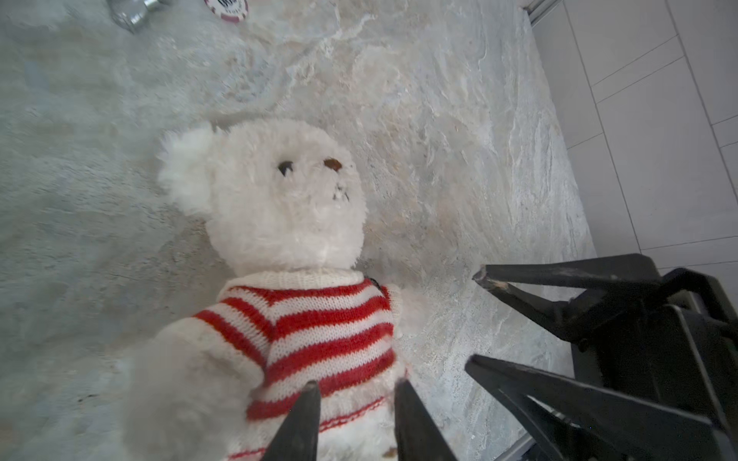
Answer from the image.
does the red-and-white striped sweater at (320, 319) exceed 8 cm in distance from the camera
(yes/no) yes
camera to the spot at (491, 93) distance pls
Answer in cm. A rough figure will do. 45 cm
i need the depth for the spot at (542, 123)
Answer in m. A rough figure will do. 0.51 m
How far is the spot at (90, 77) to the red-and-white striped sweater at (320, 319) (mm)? 245 mm
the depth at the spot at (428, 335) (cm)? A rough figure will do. 29 cm
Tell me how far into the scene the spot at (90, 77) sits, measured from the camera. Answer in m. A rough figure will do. 0.19 m
